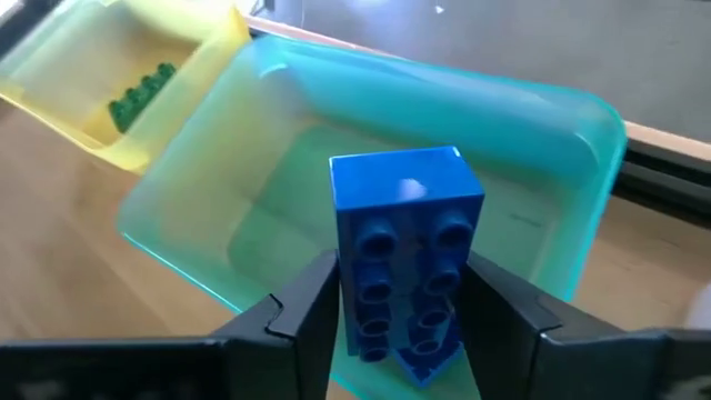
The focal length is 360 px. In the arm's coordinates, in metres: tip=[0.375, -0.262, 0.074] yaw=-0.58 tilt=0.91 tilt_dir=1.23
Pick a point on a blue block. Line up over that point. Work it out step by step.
Blue block: at (406, 256)
Spot straight below the gripper: (397, 262)
Gap right in the picture ≈ 0.007 m
Gap up in the picture ≈ -0.007 m
Picture right, in the arm's axes = (cos(yaw), sin(yaw)) = (cos(-0.58), sin(-0.58)) = (0.836, -0.548)
Picture up, in the arm's axes = (-sin(yaw), cos(yaw)) = (0.548, 0.836)
Move = gap right × picture right + gap up × picture up = 0.007 × (0.836, -0.548) + (-0.007) × (0.548, 0.836) = (0.002, -0.010) m
Goal = tip + move = (0.375, -0.262) + (0.002, -0.010) = (0.377, -0.272) m
Distance to move = √(0.002² + (-0.010)²) = 0.010 m
Lined up already (within 0.02 m)? 0.010 < 0.02, so yes
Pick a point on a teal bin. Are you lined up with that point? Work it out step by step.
Teal bin: at (278, 200)
Spot straight below the gripper: (397, 262)
Gap right in the picture ≈ -0.091 m
Gap up in the picture ≈ 0.078 m
Picture right, in the arm's axes = (cos(yaw), sin(yaw)) = (cos(-0.58), sin(-0.58)) = (0.836, -0.548)
Picture up, in the arm's axes = (-sin(yaw), cos(yaw)) = (0.548, 0.836)
Move = gap right × picture right + gap up × picture up = -0.091 × (0.836, -0.548) + 0.078 × (0.548, 0.836) = (-0.033, 0.115) m
Goal = tip + move = (0.375, -0.262) + (-0.033, 0.115) = (0.342, -0.147) m
Distance to move = √((-0.033)² + 0.115²) = 0.120 m
Lined up (within 0.02 m)? 0.120 ≥ 0.02, so no
